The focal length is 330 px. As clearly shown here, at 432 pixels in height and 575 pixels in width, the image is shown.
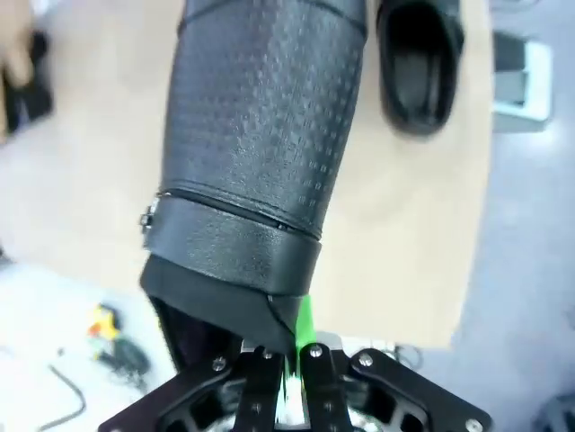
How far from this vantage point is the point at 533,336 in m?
1.226

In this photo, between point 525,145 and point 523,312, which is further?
point 523,312

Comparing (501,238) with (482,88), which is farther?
(501,238)

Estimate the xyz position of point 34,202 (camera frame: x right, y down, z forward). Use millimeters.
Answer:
(-579, -46, 583)

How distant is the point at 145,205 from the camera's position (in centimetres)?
47.7

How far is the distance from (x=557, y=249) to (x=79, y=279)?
169.5cm

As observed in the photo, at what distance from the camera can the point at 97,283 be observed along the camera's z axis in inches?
23.71

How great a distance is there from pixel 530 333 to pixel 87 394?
6.561 feet

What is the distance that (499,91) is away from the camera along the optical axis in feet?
2.023

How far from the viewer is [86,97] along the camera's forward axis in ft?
1.423

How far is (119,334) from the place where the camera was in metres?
0.893

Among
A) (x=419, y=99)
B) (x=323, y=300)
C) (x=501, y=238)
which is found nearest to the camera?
(x=419, y=99)

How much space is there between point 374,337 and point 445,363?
1319mm

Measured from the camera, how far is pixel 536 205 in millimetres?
1041

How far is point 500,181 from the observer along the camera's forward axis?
106.9 centimetres

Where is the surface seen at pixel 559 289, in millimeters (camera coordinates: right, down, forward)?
(1258, 311, 1108)

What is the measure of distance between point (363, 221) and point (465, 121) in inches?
6.66

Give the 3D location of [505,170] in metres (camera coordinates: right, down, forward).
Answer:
(0.837, -0.198, 1.047)

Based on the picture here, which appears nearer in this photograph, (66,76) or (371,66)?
(371,66)

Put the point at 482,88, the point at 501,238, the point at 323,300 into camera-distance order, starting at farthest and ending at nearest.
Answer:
1. the point at 501,238
2. the point at 323,300
3. the point at 482,88

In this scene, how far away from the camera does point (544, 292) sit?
3.743 ft

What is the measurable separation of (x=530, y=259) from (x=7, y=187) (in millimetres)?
1854

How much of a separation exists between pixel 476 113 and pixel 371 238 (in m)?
0.193
